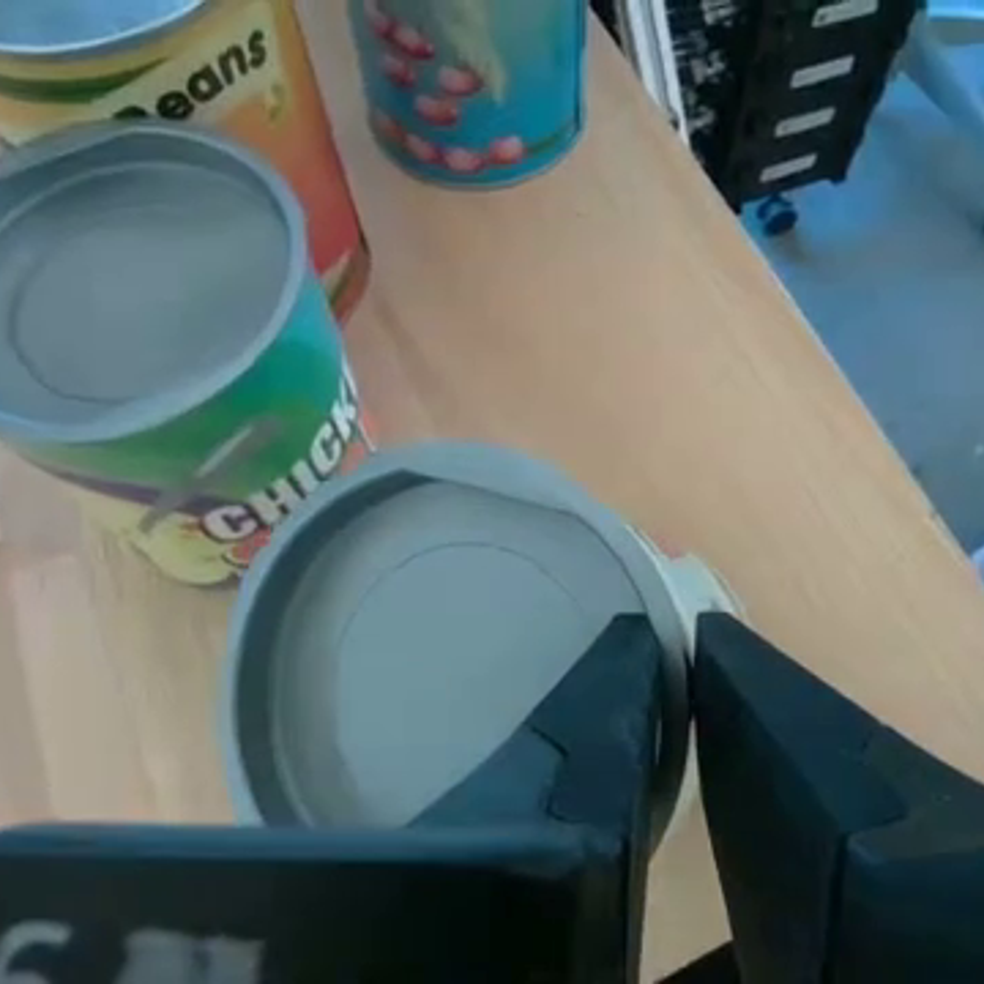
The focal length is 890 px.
1. Is this statement true or false: the grey-topped can seen at <419, 660> is not to the right of the green can seen at <113, 302>?
a: false
b: true
a: false
2. Would sliding the grey-topped can seen at <419, 660> rightward in the image start closing the horizontal gap to the green can seen at <113, 302>?
a: no
b: yes
a: no
3. With y growing downward, would a filter keeping objects whose y is smaller than the y of the grey-topped can seen at <419, 660> keep the green can seen at <113, 302>?
a: yes
b: no
a: yes
